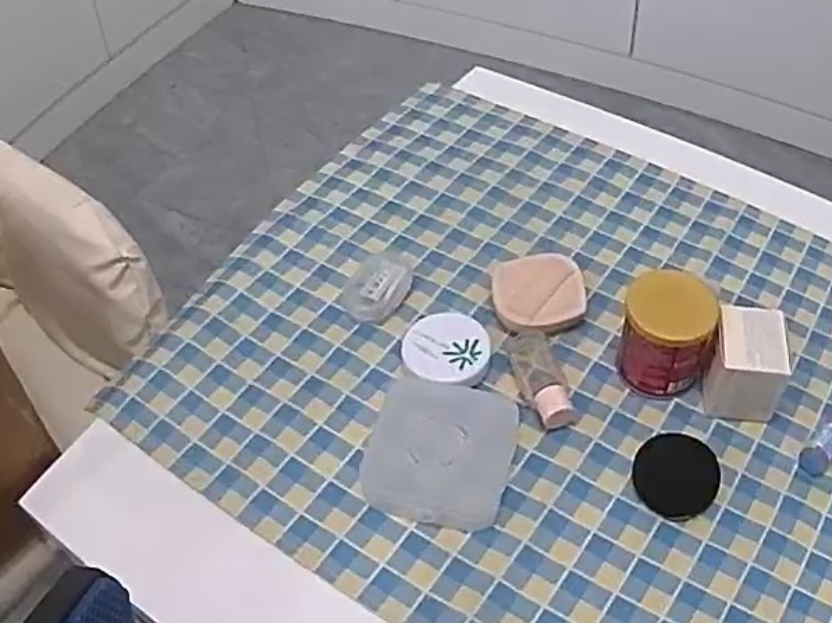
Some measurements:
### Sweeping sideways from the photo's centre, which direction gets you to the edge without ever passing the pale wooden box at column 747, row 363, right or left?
left

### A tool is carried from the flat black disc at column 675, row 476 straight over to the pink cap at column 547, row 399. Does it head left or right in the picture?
left

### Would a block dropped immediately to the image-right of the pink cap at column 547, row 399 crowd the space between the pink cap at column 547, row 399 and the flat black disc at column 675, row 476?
yes

